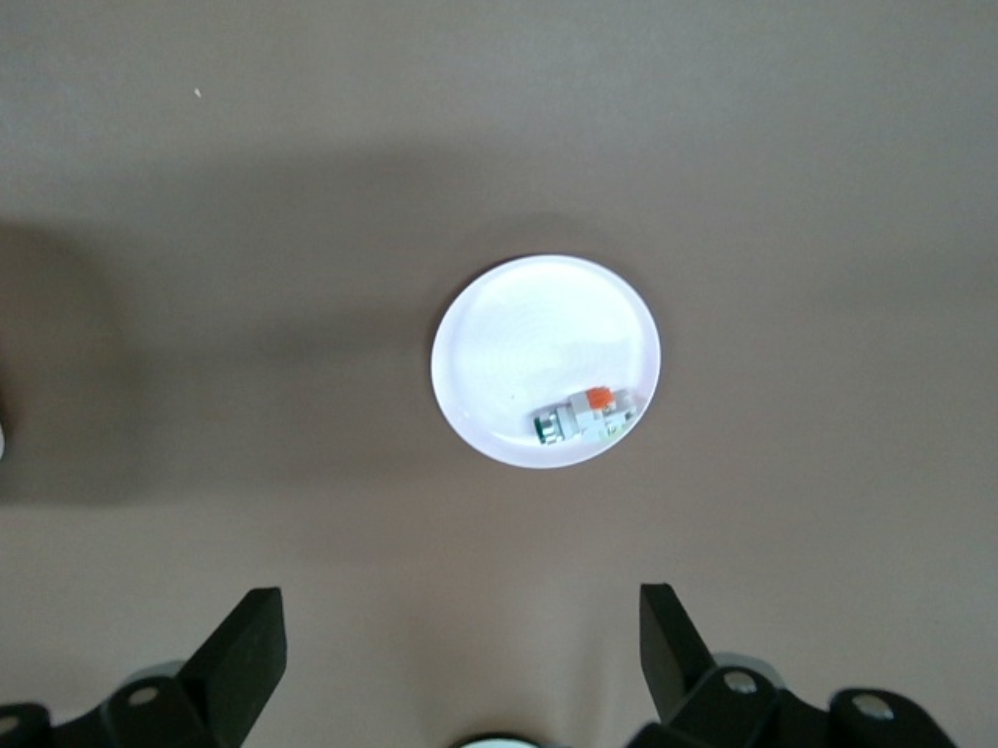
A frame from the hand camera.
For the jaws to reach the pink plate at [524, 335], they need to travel 32 millimetres right, 54 millimetres up and 334 millimetres forward.
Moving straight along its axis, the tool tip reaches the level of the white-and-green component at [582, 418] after 324 millimetres.
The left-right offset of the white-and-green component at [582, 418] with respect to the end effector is 78 millimetres right.
